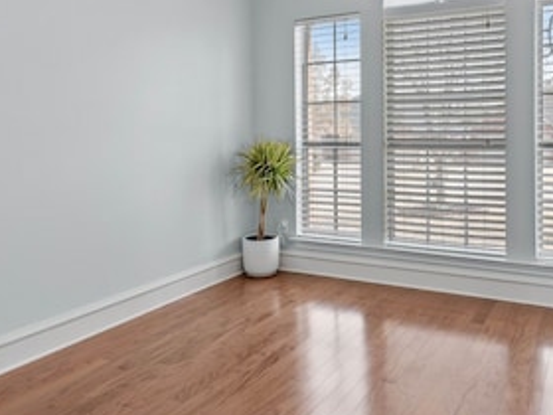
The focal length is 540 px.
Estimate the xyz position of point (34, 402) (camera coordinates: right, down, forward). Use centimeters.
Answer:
(-115, 91, 286)

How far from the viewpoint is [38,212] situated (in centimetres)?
329

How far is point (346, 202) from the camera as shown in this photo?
4669mm

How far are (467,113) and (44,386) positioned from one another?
10.7 feet

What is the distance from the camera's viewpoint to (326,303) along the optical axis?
407cm

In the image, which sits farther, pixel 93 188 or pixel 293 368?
pixel 93 188

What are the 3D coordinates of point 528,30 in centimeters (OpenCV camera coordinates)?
(183, -128, 360)

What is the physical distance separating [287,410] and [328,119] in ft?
8.87

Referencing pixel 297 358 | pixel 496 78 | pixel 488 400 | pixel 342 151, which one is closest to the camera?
pixel 488 400

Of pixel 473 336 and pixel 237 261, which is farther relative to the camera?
pixel 237 261

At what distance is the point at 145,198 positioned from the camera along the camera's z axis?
399 cm

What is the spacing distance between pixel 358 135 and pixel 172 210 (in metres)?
1.65

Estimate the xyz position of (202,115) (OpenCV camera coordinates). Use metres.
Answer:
(-0.60, -0.78, 4.44)

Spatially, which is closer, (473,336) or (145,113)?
(473,336)

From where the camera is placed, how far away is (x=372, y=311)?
3861 millimetres

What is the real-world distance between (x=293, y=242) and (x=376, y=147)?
3.84ft

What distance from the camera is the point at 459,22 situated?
3909 mm

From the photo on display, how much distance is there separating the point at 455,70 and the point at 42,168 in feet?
9.75

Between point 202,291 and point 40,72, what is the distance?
2.10 meters

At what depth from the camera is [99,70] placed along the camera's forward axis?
3.55 meters

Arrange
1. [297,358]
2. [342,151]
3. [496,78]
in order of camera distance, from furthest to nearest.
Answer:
[342,151] → [496,78] → [297,358]

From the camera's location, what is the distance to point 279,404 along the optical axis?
2.67 metres

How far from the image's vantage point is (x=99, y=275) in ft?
12.2
